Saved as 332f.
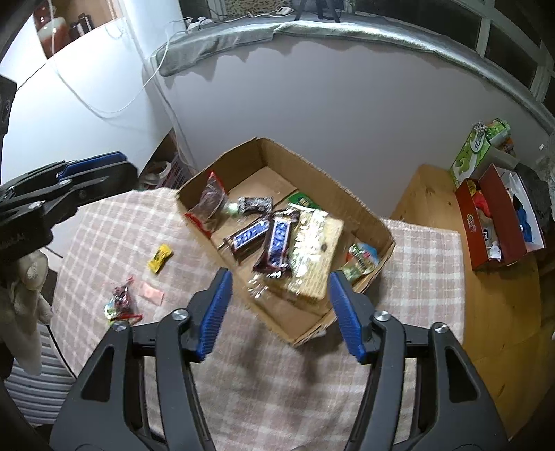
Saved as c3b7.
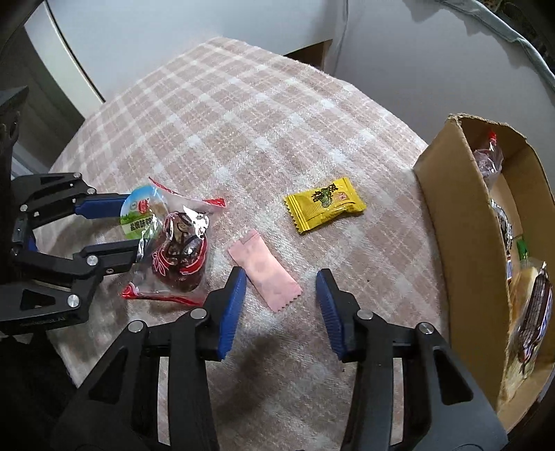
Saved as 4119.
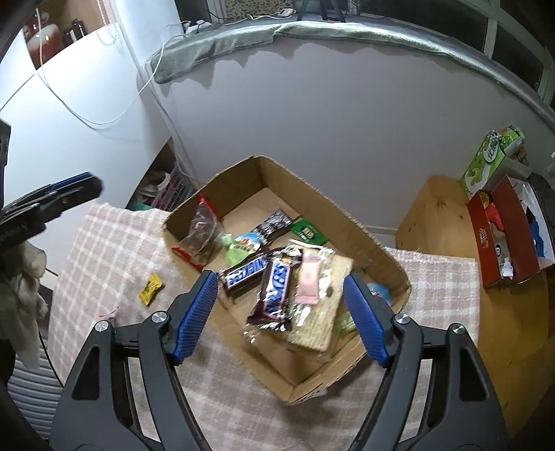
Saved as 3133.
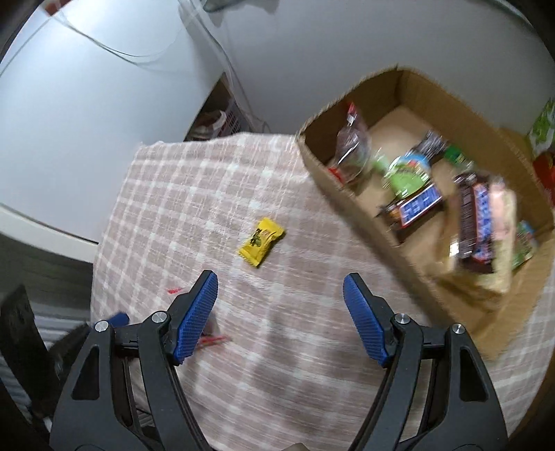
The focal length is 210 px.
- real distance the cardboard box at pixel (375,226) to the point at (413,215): 57 mm
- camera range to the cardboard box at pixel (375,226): 131 mm
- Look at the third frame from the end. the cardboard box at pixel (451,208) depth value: 104 mm
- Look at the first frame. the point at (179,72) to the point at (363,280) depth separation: 274 mm
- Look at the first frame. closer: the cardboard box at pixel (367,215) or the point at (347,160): the cardboard box at pixel (367,215)
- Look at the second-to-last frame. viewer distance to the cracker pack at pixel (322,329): 182 mm
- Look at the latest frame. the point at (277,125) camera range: 825 mm
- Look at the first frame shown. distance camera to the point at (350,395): 180 mm
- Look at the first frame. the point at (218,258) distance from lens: 243 mm
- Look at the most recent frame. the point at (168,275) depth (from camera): 239 mm
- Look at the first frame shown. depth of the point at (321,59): 440 mm
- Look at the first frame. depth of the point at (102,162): 115 mm
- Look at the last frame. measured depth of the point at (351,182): 180 mm
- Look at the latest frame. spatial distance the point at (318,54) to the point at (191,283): 613 mm
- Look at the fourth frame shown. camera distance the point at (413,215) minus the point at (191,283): -71 mm
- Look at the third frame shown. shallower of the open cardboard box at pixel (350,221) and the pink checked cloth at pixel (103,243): the open cardboard box
